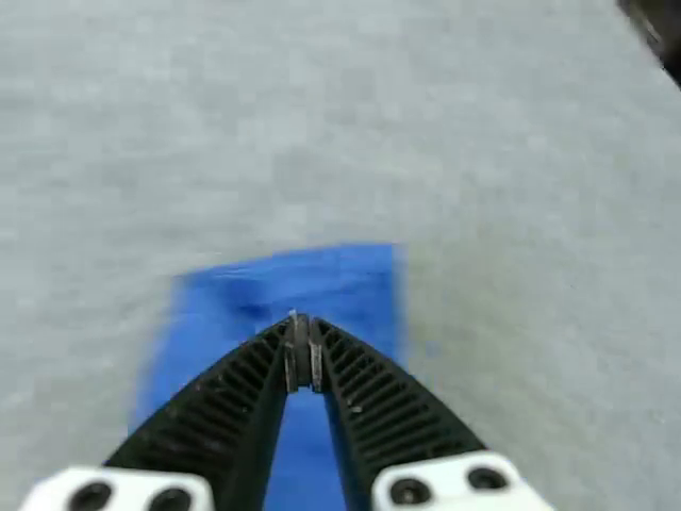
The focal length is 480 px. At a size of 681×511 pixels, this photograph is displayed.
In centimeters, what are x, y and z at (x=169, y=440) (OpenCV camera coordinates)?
(-2.7, 3.3, 8.4)

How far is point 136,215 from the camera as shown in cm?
21.1

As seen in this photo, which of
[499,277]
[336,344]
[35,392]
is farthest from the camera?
[499,277]

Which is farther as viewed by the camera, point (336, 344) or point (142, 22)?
point (142, 22)

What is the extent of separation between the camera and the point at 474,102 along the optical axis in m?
0.26

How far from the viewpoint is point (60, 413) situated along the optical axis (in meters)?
0.20

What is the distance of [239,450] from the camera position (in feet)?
0.27

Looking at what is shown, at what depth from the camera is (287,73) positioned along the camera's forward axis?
0.23 meters

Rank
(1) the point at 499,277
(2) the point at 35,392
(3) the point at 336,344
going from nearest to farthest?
(3) the point at 336,344 < (2) the point at 35,392 < (1) the point at 499,277

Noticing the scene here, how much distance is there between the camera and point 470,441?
8.3cm

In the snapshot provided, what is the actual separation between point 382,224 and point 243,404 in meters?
0.16

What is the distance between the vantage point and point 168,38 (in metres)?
0.22

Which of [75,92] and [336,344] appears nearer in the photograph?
[336,344]

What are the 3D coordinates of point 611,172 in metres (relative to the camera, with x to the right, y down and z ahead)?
(0.166, -0.045, 0.286)

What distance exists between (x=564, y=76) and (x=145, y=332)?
0.866ft

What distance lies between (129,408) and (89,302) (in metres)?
0.05

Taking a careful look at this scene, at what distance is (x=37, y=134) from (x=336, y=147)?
0.13 m

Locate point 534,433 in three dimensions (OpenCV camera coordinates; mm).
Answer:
(110, 99, 260)

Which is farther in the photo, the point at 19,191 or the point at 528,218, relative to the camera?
the point at 528,218

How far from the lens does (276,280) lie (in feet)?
0.74

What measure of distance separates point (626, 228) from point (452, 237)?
11.6 cm

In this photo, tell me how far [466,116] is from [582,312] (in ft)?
0.42

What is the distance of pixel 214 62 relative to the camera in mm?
227
